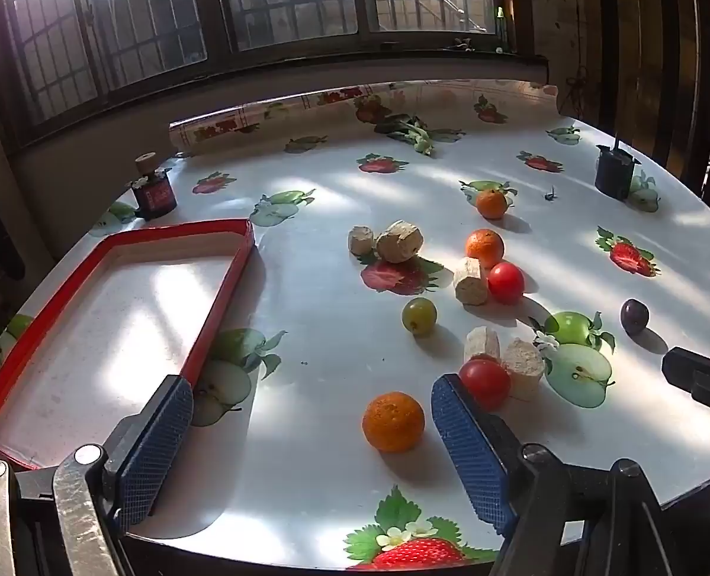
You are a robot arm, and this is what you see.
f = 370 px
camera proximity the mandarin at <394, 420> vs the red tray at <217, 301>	mandarin
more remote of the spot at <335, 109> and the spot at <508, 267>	spot at <335, 109>
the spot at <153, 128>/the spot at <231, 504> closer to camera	spot at <231, 504>
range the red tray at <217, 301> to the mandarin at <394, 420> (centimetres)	16.5
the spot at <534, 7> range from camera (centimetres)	104.2
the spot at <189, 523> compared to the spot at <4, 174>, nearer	spot at <189, 523>
